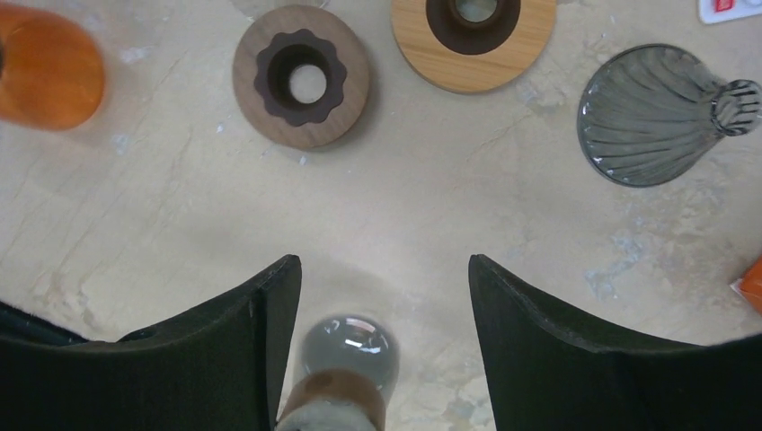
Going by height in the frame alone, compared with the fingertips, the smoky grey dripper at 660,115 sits higher.
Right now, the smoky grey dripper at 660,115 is 26.9 centimeters from the gripper tips.
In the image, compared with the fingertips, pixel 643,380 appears lower.
